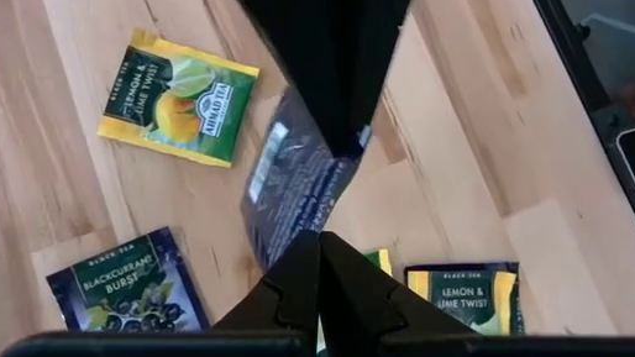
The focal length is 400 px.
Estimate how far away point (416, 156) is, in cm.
25.1
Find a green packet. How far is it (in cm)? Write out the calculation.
Position in the image: (126, 292)
Opposite edges: (67, 324), (189, 276)
Size in pixels = sqrt((189 - 67)**2 + (324 - 276)**2) = 131 px
Actual size ~ 6.5 cm
Depth = focal length * actual size / size in pixels = 400 * 6.5 / 131 = 19.8 cm
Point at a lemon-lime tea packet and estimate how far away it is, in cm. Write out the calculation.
Position in the image: (180, 92)
Opposite edges: (115, 81), (242, 120)
Size in pixels = sqrt((242 - 115)**2 + (120 - 81)**2) = 133 px
Actual size ~ 7.6 cm
Depth = focal length * actual size / size in pixels = 400 * 7.6 / 133 = 22.9 cm
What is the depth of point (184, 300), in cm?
21.4
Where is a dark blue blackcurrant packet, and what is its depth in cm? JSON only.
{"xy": [299, 179], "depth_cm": 12.0}
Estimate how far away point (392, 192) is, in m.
0.245
